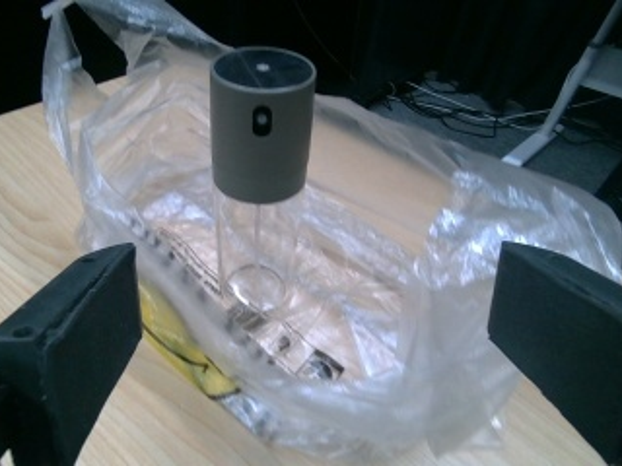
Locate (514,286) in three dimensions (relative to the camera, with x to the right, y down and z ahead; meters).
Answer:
(0.042, 0.011, 0.091)

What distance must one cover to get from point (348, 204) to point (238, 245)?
0.567ft

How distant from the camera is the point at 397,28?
1.682 m

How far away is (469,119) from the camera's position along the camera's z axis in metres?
1.937

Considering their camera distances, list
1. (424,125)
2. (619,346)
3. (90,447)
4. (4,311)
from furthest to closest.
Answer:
(424,125)
(4,311)
(90,447)
(619,346)

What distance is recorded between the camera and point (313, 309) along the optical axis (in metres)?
0.337

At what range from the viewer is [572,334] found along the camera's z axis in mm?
77

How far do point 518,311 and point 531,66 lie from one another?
216.5 cm

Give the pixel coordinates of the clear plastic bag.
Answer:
(407, 292)

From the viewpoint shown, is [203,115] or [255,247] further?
[203,115]

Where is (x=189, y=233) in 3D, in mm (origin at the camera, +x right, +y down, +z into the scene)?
(-113, 1, 383)

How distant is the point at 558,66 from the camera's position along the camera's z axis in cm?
185.6

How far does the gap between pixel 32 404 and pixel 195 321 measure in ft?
0.640

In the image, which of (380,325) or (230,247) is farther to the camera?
(380,325)

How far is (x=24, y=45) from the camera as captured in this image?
115.5cm

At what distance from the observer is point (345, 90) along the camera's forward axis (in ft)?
5.651

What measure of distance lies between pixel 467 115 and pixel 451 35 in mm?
420

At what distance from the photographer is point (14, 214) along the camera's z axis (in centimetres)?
37.5
